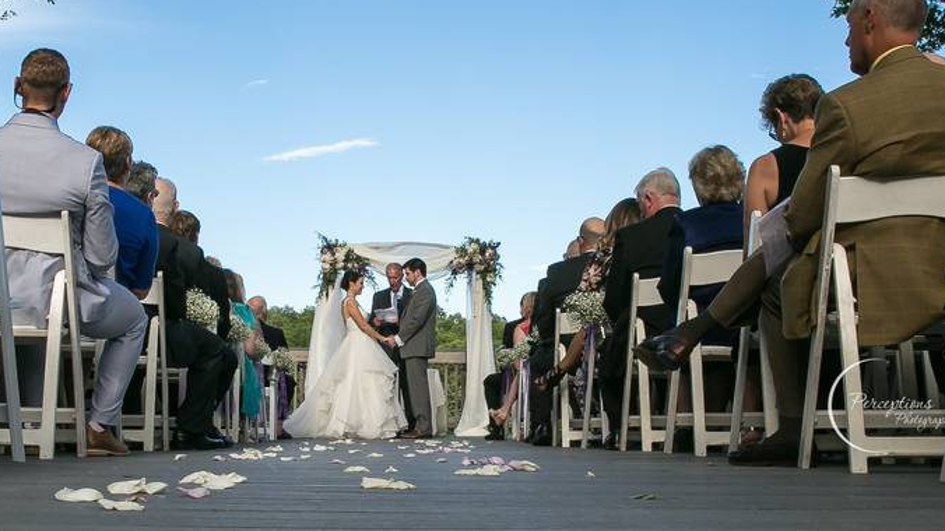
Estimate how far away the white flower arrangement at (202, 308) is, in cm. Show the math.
Edge pixels: (185, 298), (223, 319)
Physical size ≈ 30.6 cm
Apparent size = √((223 - 185)² + (319 - 298)²) = 43 px
Focal length ≈ 1520 px
Depth = focal length · physical size / apparent size = 1520 · 30.6 / 43 = 1081.7 cm
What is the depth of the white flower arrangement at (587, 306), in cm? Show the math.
Edge pixels: (562, 310), (605, 310)
Physical size ≈ 29.8 cm
Apparent size = 605 - 562 = 43 px
Depth = focal length · physical size / apparent size = 1520 · 29.8 / 43 = 1053.4 cm
